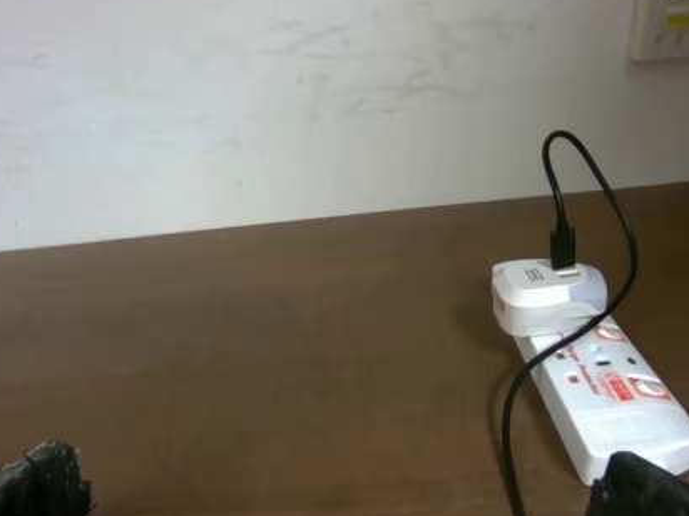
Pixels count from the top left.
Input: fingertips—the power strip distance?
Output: roughly 0.248 m
